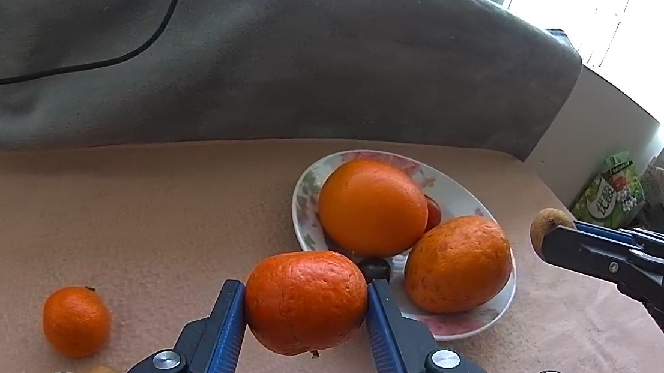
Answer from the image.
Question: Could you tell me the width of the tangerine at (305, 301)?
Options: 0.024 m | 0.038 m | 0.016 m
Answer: 0.038 m

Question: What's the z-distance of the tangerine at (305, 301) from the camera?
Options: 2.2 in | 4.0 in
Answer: 4.0 in

